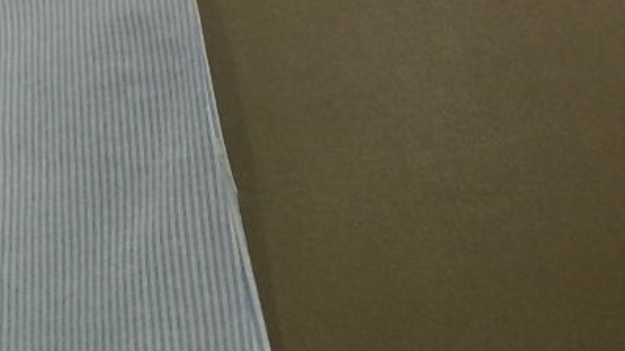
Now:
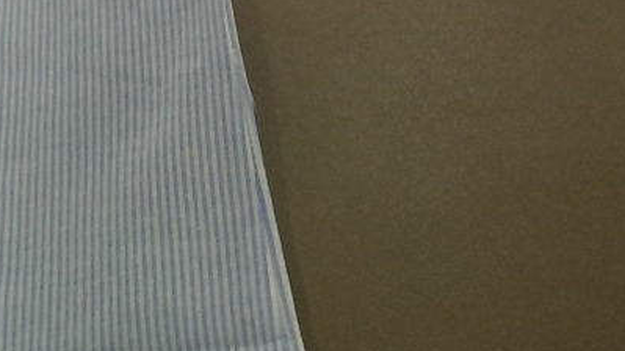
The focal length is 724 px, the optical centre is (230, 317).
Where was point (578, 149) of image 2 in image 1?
[550, 231]
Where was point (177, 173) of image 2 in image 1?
[166, 261]
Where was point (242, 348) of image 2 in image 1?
out of view
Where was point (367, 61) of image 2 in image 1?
[345, 146]
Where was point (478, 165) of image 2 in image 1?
[454, 249]
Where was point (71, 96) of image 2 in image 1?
[63, 185]
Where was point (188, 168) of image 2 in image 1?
[177, 256]
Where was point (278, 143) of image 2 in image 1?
[261, 229]
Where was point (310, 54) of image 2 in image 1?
[291, 139]
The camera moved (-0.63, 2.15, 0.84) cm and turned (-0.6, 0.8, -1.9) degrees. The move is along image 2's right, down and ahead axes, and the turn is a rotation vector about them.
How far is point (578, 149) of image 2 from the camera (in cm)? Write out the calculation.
Same point in image 1: (550, 231)
Lens distortion: small
Corrected for the turn = (550, 231) rotated by (0.6, -0.8, 1.9) degrees = (541, 234)
Parallax in y = 234 - 149 = 85 px
Pixels from centre = 234 - 317 = -83 px
Depth = (focal length * move down - pixels from centre * move ahead) / parallax = (724 * 2.15 - (-83) * 0.84) / 85 = (1556.6 - (-69.72)) / 85 = 1626.32 / 85 = 19.1 cm
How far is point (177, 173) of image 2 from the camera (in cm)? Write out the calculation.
Same point in image 1: (166, 261)
Lens distortion: small
Corrected for the turn = (166, 261) rotated by (0.6, -0.8, 1.9) degrees = (158, 251)
Parallax in y = 251 - 173 = 78 px
Pixels from centre = 251 - 317 = -66 px
Depth = (focal length * move down - pixels from centre * move ahead) / parallax = (724 * 2.15 - (-66) * 0.84) / 78 = (1556.6 - (-55.44)) / 78 = 1612.04 / 78 = 20.7 cm
